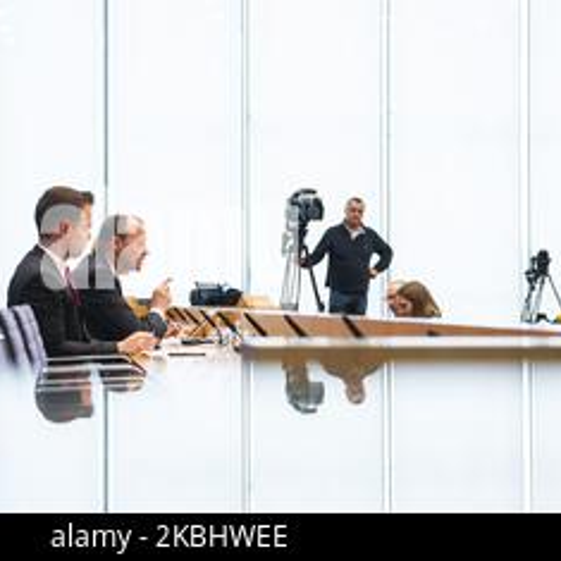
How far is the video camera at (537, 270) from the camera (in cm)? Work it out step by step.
Opposite edges: (540, 248), (540, 284)
True size ≈ 22.4 cm
Size in the image = 284 − 248 = 36 px
Focal length ≈ 1600 px
Depth = focal length × true size ÷ size in the image = 1600 × 22.4 ÷ 36 = 995.6 cm
